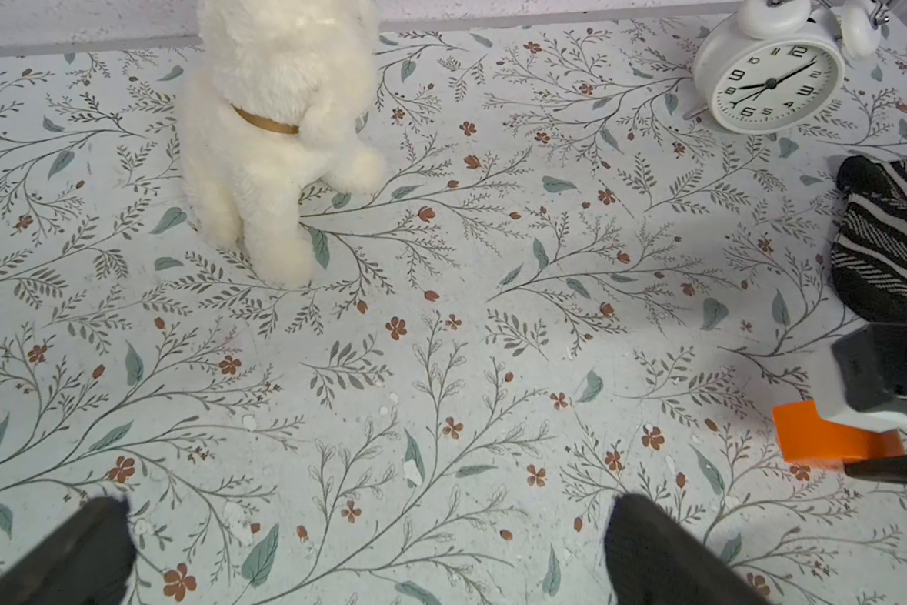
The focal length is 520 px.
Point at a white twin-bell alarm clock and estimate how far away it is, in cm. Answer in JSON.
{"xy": [768, 60], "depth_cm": 45.4}
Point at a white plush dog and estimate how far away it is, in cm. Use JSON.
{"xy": [281, 86], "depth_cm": 28.9}
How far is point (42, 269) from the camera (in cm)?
40.1
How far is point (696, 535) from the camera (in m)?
0.339
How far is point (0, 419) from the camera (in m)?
0.345
